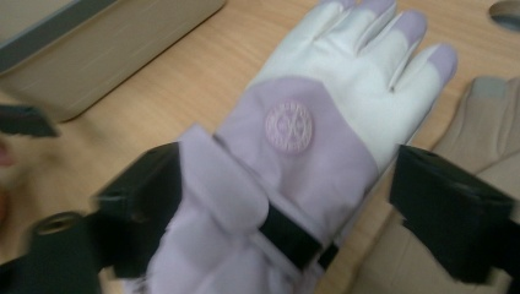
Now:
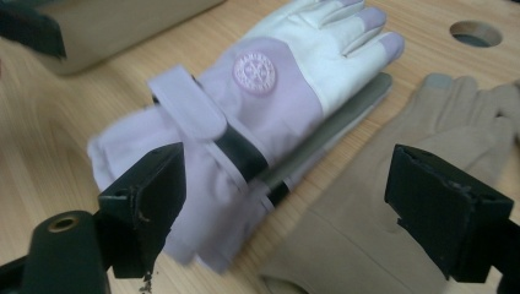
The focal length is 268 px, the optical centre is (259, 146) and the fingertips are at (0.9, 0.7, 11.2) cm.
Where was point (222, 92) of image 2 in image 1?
[254, 155]
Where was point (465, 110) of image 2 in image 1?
out of view
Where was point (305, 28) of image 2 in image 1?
[339, 57]
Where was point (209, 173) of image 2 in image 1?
[258, 271]
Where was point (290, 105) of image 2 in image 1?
[336, 163]
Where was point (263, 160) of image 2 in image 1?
[317, 241]
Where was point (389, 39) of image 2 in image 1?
[440, 56]
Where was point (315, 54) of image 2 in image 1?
[356, 91]
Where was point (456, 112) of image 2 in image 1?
[518, 127]
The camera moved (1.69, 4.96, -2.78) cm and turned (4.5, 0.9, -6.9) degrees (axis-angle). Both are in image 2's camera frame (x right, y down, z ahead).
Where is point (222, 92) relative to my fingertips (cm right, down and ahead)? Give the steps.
In image 1: (254, 155)
Lens distortion: small
Corrected for the turn = (254, 155) rotated by (-4.5, -0.9, 6.9) degrees = (247, 175)
Shift in y = 175 − 92 = 83 px
Pixels from centre = 175 − 146 = 29 px
Depth = (focal length × move down − pixels from centre × move ahead) / shift = (268 × 4.96 − 29 × (-2.78)) / 83 = (1329.28 − (-80.62)) / 83 = 1409.9 / 83 = 17.0 cm
Right of the camera = (x − centre x) × depth / focal length = (222 − 259) × 17.0 / 268 = -2.3 cm
Down from the camera = (y − centre y) × depth / focal length = (92 − 146) × 17.0 / 268 = -3.4 cm
From the fingertips = (right, down, depth) − fingertips = (-2.3, -3.4, 17.0) − (0.9, 0.7, 11.2) = (-3.2, -4.1, 5.8) cm
Between the fingers? no
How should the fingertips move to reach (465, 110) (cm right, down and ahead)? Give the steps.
In image 1: out of view, so can't triangulate
Estimated depth ≈ 21.2 cm
Right of the camera ≈ 16.5 cm
Down from the camera ≈ -2.9 cm
From the fingertips = (right, down, depth) − fingertips = (16.5, -2.9, 21.2) − (0.9, 0.7, 11.2) = (15.6, -3.6, 10.0) cm
Between the fingers? no
